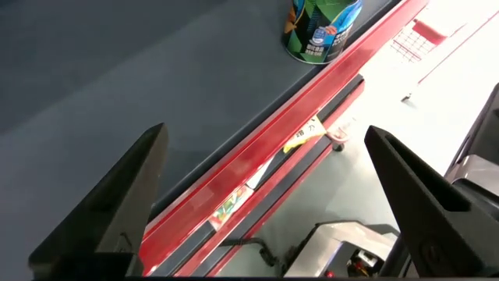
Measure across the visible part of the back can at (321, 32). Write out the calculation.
Real size ≈ 6.2 cm
Endpoints: (284, 32), (348, 32)
Apparent size = 348 - 284 = 64 px
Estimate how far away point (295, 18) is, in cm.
24.2
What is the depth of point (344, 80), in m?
0.298
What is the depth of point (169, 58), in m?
0.258
